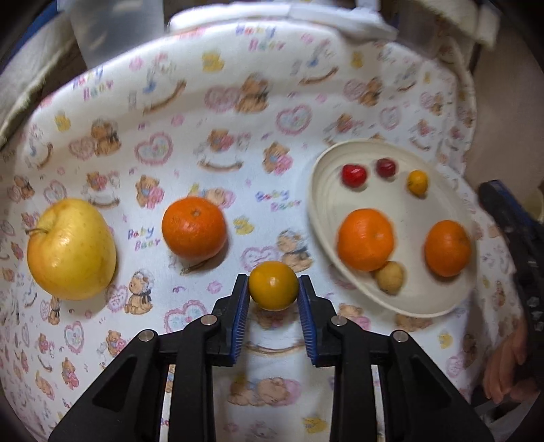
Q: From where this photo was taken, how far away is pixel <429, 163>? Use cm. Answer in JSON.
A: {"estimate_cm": 23.2}
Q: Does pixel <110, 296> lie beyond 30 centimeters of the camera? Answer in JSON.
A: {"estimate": false}
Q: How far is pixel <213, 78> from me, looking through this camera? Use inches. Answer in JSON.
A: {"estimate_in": 4.9}
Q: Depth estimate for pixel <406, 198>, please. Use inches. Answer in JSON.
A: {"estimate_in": 7.6}
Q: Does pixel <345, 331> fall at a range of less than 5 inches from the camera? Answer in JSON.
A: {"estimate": true}
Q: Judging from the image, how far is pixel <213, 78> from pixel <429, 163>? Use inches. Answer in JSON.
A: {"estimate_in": 11.8}
